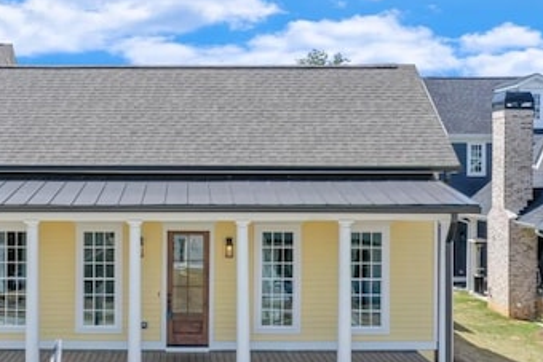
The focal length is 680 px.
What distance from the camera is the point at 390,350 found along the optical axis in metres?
12.8

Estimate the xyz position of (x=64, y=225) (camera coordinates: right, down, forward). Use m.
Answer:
(-3.78, 0.82, 12.12)

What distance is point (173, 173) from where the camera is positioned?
41.0 feet

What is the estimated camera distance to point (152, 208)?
34.7 feet

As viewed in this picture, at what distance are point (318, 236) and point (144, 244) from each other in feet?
10.5

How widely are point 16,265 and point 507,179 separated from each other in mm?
14898

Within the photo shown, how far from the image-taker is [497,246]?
21.6m

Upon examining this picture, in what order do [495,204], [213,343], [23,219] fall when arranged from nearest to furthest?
[23,219] < [213,343] < [495,204]

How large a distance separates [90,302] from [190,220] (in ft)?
8.95

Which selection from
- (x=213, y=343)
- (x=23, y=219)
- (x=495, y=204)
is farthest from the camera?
(x=495, y=204)

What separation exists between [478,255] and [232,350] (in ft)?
48.3

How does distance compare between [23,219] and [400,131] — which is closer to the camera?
[23,219]

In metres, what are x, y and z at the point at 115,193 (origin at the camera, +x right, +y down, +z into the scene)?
(-2.63, 0.22, 11.27)

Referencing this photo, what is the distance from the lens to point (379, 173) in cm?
1293

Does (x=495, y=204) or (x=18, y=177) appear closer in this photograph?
(x=18, y=177)

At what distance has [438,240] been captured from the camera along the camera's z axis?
12.3 m

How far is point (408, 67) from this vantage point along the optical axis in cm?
1587

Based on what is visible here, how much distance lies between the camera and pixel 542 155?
2022 cm

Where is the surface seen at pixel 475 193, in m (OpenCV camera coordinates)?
(7.81, 0.49, 27.66)

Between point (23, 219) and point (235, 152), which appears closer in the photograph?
point (23, 219)

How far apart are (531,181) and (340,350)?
1261 centimetres

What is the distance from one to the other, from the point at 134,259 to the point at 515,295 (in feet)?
44.5

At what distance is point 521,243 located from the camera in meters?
20.8
